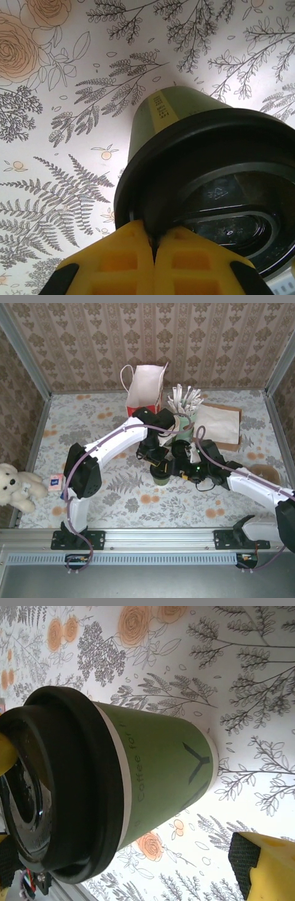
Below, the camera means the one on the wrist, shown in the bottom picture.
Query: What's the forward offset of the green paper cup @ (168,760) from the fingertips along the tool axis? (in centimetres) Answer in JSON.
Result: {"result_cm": 3.0}
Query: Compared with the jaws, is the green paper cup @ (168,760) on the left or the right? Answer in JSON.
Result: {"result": "right"}
